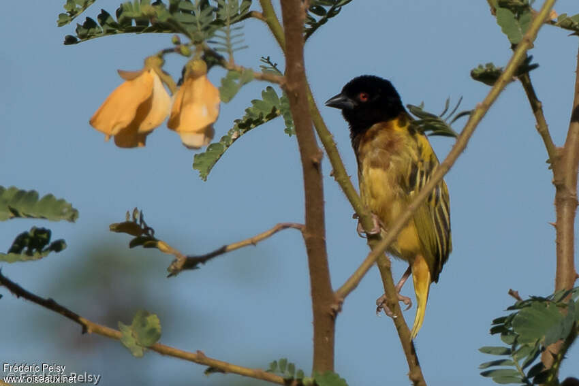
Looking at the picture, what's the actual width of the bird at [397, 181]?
approx. 0.043 m

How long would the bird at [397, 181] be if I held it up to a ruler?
approx. 0.137 m

